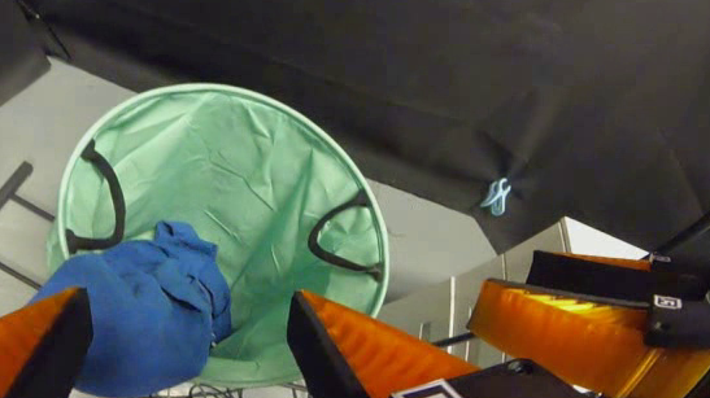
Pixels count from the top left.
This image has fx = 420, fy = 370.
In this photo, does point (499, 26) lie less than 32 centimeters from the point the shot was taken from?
No.

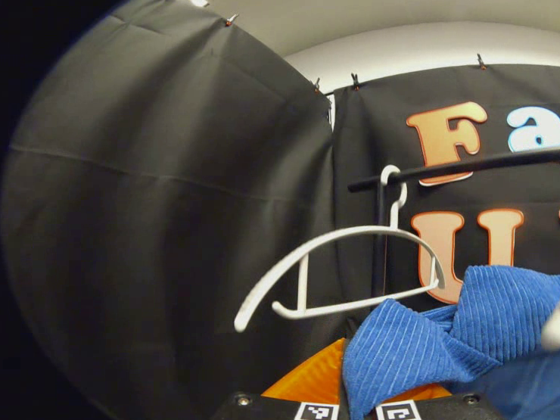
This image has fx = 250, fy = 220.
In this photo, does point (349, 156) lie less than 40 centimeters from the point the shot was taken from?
No.

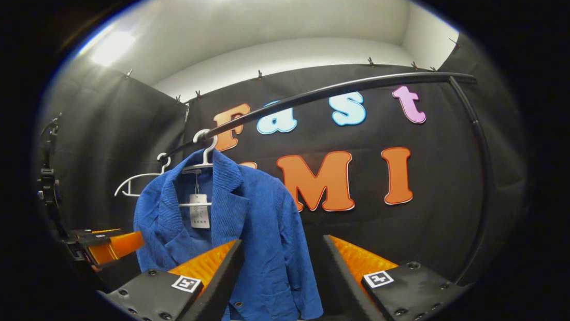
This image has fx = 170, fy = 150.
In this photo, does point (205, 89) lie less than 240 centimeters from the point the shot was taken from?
Yes.

